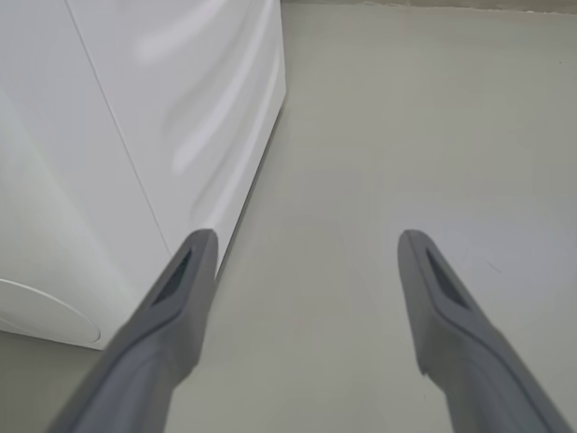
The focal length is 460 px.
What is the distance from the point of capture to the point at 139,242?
0.295 meters

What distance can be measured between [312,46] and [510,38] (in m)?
0.332

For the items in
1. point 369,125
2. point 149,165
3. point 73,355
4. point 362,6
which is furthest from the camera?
point 362,6

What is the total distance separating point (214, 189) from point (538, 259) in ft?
1.047

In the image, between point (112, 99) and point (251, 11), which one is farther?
point (251, 11)

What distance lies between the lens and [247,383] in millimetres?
397

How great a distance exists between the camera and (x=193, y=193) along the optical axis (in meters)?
0.370

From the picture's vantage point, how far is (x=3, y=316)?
1.236 ft

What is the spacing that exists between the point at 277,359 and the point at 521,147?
39.3cm

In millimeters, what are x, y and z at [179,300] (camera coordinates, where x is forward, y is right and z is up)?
(83, -19, -14)

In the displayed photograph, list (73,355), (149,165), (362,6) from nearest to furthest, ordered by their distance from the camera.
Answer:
(149,165) → (73,355) → (362,6)

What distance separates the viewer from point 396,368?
39.4 cm

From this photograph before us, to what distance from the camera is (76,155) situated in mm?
224

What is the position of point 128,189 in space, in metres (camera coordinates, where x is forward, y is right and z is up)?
(0.273, -0.094, 0.016)

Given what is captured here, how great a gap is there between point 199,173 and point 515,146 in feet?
1.319

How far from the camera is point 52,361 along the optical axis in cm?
42.0

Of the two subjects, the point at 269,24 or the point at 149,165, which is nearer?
the point at 149,165

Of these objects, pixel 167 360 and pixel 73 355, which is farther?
pixel 73 355

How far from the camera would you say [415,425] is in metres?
0.366

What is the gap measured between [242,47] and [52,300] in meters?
0.279

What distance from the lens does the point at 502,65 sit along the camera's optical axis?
2.261 ft

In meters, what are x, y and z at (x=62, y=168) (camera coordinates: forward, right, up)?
(0.216, -0.106, 0.023)

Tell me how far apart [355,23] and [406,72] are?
0.190 metres
